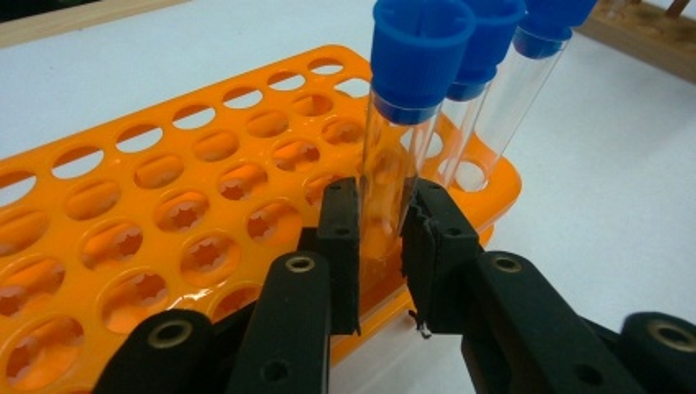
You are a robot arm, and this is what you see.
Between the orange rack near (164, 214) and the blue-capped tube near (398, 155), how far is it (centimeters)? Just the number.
9.1
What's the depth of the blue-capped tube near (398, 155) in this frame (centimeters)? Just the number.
6.7
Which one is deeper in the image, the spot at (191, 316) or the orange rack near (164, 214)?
orange rack near (164, 214)
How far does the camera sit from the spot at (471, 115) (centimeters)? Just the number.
7.5
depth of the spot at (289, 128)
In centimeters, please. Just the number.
14.5
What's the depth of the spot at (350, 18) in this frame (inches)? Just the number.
12.1
